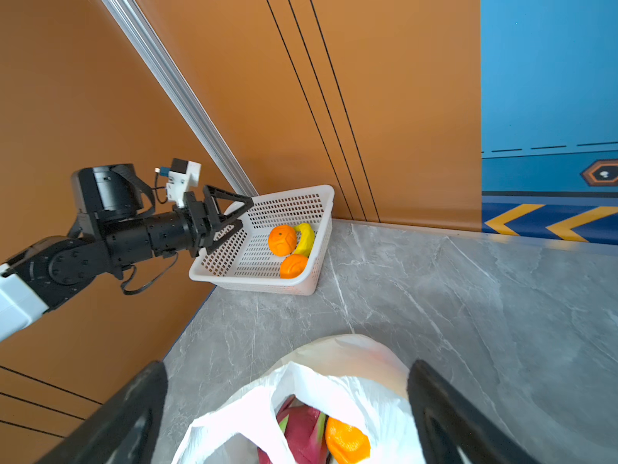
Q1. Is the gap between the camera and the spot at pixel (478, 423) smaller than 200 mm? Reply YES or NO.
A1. YES.

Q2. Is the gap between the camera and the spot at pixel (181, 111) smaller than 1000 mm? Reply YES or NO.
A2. YES.

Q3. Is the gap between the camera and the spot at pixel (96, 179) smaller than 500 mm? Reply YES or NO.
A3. YES.

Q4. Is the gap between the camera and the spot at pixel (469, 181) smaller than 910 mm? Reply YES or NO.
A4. YES.

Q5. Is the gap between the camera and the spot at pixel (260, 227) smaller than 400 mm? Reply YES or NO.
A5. NO.

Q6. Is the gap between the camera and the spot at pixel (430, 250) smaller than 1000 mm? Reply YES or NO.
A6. YES.

